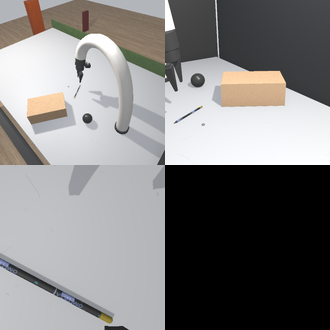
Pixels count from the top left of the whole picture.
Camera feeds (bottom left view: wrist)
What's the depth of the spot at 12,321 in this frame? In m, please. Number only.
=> 0.239
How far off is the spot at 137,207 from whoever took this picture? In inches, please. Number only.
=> 9.4
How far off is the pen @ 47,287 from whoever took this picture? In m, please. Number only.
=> 0.232
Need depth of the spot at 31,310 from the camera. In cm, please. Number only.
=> 24.1
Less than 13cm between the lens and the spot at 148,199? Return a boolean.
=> false
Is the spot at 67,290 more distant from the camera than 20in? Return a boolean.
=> false
